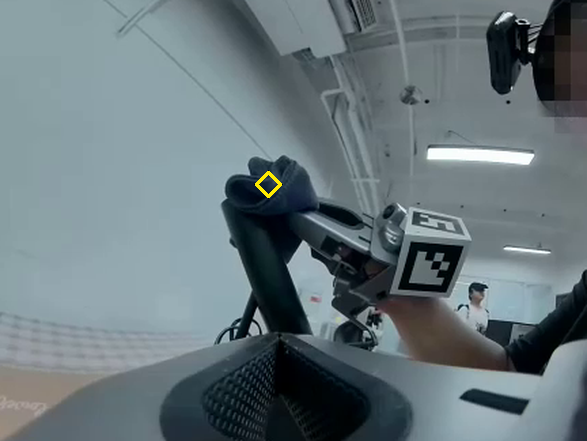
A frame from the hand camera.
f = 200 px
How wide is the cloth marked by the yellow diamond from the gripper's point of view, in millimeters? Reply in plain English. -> The breadth of the cloth marked by the yellow diamond is about 59 mm.
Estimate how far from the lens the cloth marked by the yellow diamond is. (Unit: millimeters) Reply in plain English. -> The distance between the lens and the cloth marked by the yellow diamond is 198 mm.
